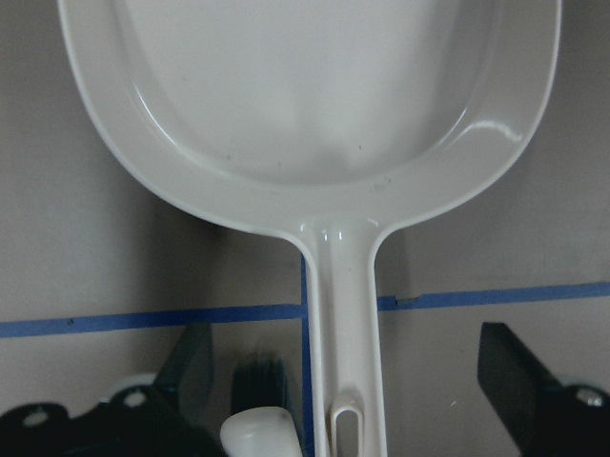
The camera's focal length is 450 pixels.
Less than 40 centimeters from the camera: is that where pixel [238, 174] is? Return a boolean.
True
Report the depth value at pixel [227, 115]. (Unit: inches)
9.5
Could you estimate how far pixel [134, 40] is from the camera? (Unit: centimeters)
22.5
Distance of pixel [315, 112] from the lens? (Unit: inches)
9.7
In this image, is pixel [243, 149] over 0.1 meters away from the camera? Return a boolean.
True
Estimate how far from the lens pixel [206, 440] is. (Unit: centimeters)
7.9
